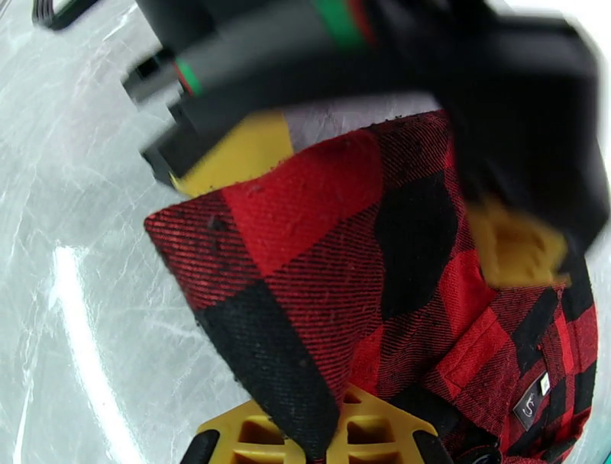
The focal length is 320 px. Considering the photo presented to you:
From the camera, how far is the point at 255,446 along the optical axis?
5.7cm

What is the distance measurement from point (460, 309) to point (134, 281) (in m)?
0.15

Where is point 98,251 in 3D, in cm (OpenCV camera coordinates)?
(-10.3, 0.9, 12.7)

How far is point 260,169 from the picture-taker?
0.12 m

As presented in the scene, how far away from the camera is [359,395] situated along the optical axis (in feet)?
0.25

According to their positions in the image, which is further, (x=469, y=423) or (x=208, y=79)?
(x=469, y=423)

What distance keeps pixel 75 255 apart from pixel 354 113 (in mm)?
174

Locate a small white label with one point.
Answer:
[544, 384]

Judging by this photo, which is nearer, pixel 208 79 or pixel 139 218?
pixel 208 79

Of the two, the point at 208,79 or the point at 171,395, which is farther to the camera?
the point at 171,395

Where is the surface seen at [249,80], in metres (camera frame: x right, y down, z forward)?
(-0.009, -0.022, 0.042)

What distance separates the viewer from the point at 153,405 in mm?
117

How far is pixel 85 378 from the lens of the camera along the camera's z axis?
110mm

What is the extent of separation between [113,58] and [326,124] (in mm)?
147

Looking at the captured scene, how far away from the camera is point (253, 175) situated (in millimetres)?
122

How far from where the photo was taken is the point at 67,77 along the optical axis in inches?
5.43

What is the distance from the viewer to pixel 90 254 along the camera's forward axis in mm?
125

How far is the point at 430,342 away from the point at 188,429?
120 millimetres
